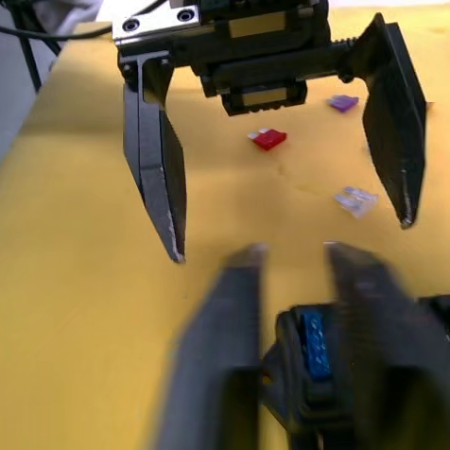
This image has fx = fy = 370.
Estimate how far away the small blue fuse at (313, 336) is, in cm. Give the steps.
Physical size ≈ 2.1 cm
Edges: (309, 311), (320, 380)
Apparent size = sqrt((320 - 309)^2 + (380 - 311)^2) = 70 px
Distance = focal length * physical size / apparent size = 370 * 2.1 / 70 = 11.1 cm
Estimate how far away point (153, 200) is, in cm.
11.3
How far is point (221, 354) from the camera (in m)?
0.063
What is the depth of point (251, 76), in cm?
14.5
